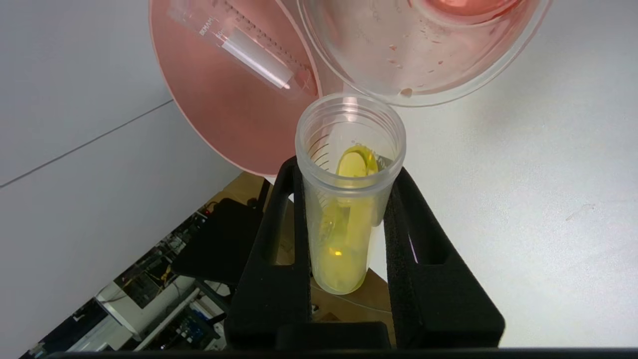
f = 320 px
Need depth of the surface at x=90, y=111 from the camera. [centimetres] Depth: 31.9 cm.
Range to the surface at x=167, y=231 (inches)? Somewhere near 26.8 in.
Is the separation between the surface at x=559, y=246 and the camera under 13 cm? No
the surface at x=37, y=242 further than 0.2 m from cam Yes
